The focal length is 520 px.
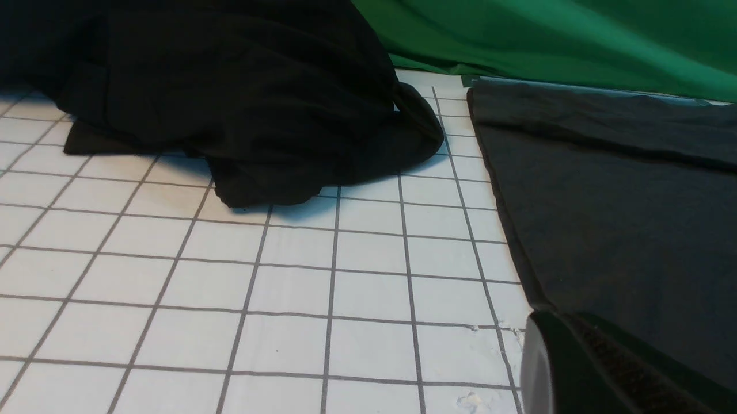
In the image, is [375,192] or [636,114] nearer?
[375,192]

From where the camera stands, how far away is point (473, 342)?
28.9 centimetres

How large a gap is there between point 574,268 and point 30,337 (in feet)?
1.056

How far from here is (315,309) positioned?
29.8cm

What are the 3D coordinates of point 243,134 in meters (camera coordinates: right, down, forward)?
(-0.083, -0.051, 0.339)

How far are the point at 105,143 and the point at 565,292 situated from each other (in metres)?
0.358

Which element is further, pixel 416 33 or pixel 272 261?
pixel 416 33

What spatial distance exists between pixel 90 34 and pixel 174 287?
8.98 inches

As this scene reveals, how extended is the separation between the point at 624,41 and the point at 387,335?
0.525 meters

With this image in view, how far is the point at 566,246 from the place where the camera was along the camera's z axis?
368mm

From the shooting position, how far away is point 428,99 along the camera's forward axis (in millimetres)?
559

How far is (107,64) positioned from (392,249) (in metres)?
0.267

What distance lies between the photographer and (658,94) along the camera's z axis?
2.112ft

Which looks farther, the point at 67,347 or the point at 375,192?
the point at 375,192

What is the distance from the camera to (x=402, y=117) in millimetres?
475

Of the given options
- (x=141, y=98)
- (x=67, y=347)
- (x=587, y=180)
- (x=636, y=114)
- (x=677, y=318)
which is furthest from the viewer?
(x=636, y=114)

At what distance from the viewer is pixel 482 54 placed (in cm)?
63.4

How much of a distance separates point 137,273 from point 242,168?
3.58 inches

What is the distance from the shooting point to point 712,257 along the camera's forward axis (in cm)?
37.3

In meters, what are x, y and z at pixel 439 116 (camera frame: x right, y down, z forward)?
(0.070, -0.099, 0.526)

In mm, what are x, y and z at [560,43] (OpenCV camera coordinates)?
(227, -203, 623)

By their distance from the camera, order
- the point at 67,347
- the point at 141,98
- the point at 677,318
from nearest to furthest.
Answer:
the point at 67,347
the point at 677,318
the point at 141,98

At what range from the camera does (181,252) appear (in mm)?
326
